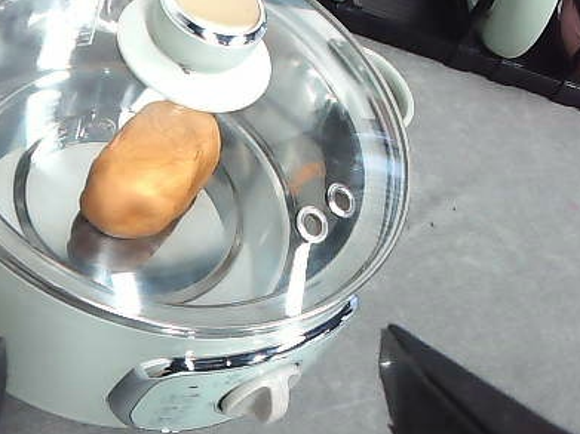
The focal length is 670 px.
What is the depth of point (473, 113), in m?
0.623
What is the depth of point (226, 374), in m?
0.270
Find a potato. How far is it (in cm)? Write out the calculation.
Position in the image: (149, 172)
Opposite edges: (111, 142), (193, 198)
Size in the image = √((193 - 111)² + (198 - 142)²) = 99 px
Actual size ≈ 5.2 cm
Distance from the camera = focal length · actual size / size in the image = 670 · 5.2 / 99 = 35.2 cm
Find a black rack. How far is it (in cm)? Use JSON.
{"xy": [410, 8], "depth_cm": 67.2}
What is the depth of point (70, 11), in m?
0.373
